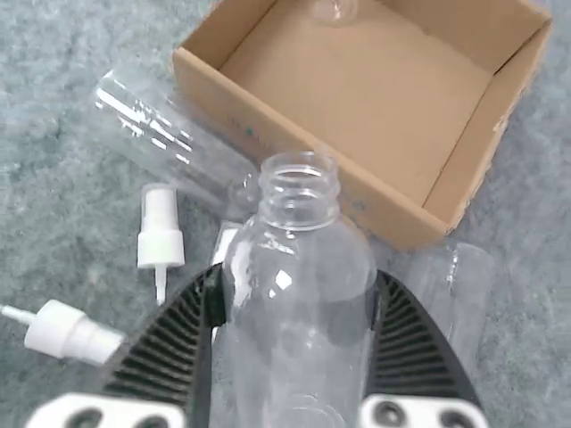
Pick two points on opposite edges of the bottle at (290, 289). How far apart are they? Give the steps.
Real size: about 4.4 cm
Endpoints: (225, 289), (375, 289)
Apparent size = 375 - 225 = 150 px
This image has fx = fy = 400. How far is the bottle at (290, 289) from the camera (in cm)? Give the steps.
Distance from the camera = focal length * real size / apparent size = 400 * 4.4 / 150 = 11.7 cm
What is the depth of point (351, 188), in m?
0.195
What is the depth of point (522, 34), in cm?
24.0
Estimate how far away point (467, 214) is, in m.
0.252
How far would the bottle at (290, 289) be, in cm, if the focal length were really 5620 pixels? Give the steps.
Distance from the camera = focal length * real size / apparent size = 5620 * 4.4 / 150 = 164.9 cm
